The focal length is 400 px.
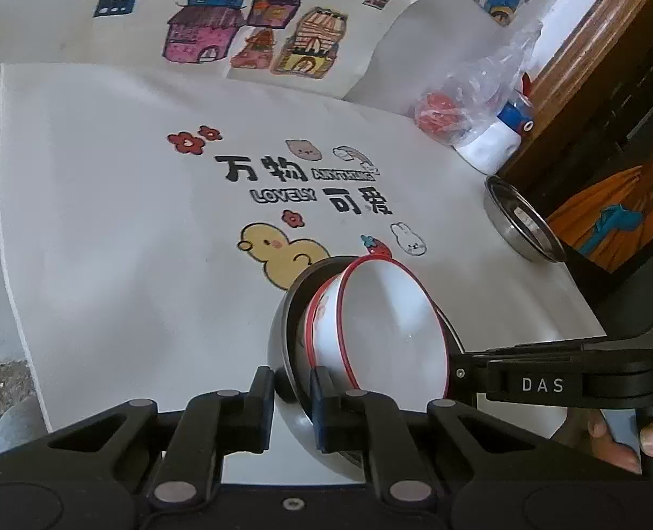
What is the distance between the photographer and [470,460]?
6.6 cm

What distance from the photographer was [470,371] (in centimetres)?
19.5

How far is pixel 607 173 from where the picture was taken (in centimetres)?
86.1

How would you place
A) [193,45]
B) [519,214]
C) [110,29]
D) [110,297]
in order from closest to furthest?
[110,297] → [110,29] → [193,45] → [519,214]

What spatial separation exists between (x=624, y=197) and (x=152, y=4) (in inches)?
48.67

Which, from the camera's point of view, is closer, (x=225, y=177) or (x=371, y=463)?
(x=371, y=463)

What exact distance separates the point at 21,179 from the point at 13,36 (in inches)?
6.88

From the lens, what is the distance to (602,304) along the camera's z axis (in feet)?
4.836

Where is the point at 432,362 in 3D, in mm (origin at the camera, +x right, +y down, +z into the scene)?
(55, 50, 198)

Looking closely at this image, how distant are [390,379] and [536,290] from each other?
39.3 centimetres

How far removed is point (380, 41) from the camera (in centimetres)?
49.2

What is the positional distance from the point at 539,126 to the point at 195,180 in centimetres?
66.7

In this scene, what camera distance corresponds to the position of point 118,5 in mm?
275

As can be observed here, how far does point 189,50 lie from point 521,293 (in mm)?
473

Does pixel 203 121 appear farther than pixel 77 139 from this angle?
Yes

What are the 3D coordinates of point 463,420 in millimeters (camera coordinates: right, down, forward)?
(33, 36, 85)

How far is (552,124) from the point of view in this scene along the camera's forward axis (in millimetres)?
660

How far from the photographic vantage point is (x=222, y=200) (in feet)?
0.924

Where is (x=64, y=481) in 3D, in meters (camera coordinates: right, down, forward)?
(-0.044, 0.037, 0.050)

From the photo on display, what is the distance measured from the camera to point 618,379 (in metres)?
0.128

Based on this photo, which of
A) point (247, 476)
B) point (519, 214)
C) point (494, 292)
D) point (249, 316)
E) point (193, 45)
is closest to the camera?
point (247, 476)

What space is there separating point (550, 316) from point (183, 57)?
53.2cm
